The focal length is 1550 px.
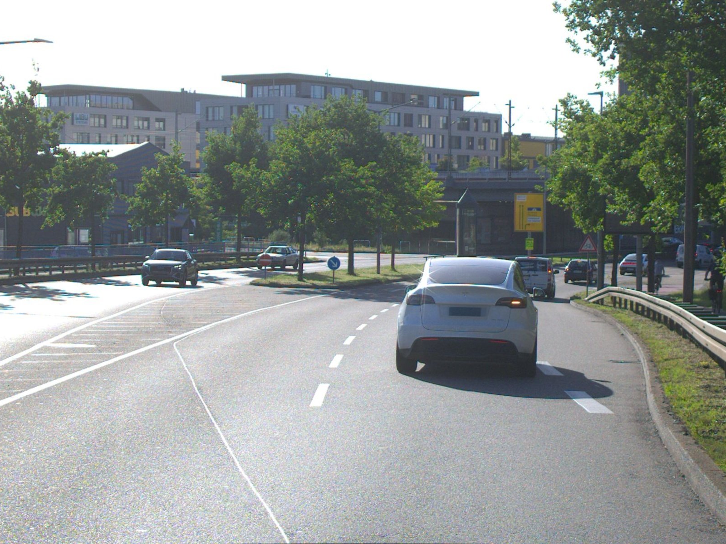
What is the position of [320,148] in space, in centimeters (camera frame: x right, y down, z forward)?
(-194, -555, 7063)

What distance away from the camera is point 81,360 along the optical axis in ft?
73.8

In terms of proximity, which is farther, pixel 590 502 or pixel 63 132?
pixel 63 132

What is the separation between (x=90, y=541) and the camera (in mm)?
8362

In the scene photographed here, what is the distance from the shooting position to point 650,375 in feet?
76.8

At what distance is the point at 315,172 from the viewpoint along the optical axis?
231 ft

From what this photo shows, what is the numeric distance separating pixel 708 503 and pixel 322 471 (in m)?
2.86

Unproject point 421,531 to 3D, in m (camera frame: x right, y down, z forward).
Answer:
(0.34, 1.50, 9.07)

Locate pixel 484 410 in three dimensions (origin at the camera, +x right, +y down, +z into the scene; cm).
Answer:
(130, 148, 1672)

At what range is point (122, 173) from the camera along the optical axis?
240ft

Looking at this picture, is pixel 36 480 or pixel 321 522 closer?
pixel 321 522

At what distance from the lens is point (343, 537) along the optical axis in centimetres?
870

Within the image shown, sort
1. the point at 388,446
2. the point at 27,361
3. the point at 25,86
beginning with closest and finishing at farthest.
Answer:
1. the point at 388,446
2. the point at 27,361
3. the point at 25,86

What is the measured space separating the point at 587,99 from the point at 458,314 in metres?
51.5

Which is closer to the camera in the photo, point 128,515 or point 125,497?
point 128,515

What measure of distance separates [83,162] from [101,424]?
48.5 metres

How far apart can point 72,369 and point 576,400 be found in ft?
22.2

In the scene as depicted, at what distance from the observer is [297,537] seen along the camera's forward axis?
28.5ft

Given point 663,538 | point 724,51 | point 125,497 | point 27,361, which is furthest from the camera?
point 724,51

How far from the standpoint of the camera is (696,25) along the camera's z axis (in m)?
23.8

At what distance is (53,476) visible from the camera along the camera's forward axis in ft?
35.5

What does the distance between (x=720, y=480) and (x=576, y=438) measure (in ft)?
12.7

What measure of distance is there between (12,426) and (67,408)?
1807mm
